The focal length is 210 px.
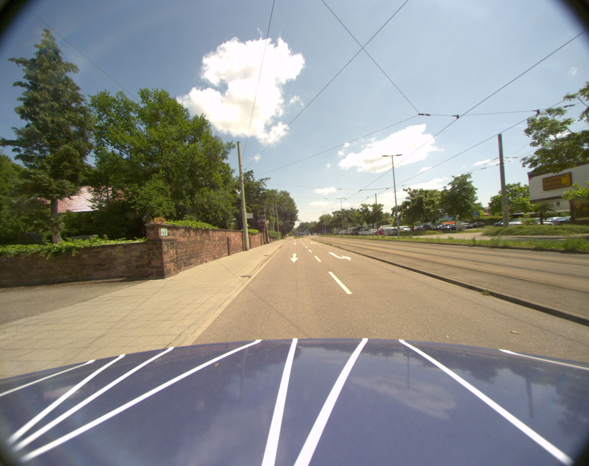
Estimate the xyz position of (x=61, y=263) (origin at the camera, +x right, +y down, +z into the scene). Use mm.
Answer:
(-9081, 1075, 8038)

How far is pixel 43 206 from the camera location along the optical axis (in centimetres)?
897

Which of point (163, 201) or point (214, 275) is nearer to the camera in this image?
point (214, 275)

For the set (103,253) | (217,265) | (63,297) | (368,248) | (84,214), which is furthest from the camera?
(84,214)

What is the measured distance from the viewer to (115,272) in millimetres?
8009

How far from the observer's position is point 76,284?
8.05 m

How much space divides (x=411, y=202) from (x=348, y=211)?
42.6 metres

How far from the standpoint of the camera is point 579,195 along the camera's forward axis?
18247 millimetres

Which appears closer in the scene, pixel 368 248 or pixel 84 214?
pixel 368 248

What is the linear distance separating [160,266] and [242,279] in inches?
119

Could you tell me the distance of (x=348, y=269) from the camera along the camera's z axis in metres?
8.92

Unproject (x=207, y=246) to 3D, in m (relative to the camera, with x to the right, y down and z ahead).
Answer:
(-5.15, 0.63, 12.08)

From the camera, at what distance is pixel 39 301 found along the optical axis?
6.05 metres

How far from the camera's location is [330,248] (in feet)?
65.8

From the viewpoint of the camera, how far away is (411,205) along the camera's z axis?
3772 centimetres

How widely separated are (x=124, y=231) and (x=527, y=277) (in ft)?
104

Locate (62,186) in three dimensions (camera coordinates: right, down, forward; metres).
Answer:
(-10.24, -2.12, 9.08)

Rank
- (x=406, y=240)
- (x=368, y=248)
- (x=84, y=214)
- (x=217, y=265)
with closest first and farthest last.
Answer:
1. (x=217, y=265)
2. (x=368, y=248)
3. (x=406, y=240)
4. (x=84, y=214)

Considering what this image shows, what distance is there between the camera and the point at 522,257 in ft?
28.9

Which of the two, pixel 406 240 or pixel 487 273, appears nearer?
pixel 487 273

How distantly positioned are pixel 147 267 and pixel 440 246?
1750cm

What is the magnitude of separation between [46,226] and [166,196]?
12958 millimetres

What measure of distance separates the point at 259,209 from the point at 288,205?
116 feet
